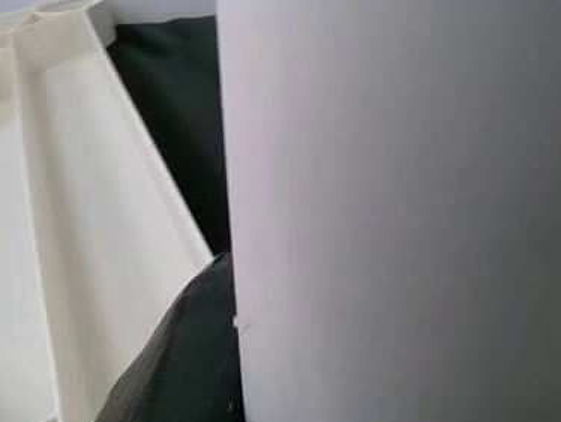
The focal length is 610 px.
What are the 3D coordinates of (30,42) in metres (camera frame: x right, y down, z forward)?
(-0.156, -0.105, 0.389)

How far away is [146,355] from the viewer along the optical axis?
66mm

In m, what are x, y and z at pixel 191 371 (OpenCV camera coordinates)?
(-0.009, 0.016, 0.062)

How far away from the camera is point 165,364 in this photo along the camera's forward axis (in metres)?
0.063

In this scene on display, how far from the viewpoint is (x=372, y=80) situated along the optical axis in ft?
0.155

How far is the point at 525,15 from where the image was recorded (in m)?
0.042

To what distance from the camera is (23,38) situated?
39.1 cm

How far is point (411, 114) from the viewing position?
4.8cm

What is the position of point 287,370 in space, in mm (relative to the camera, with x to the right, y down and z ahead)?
(1, 14, 55)

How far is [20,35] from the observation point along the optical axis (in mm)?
393

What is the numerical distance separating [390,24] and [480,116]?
0.033 feet

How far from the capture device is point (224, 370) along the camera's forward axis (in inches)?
2.46

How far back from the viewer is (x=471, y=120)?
0.047m
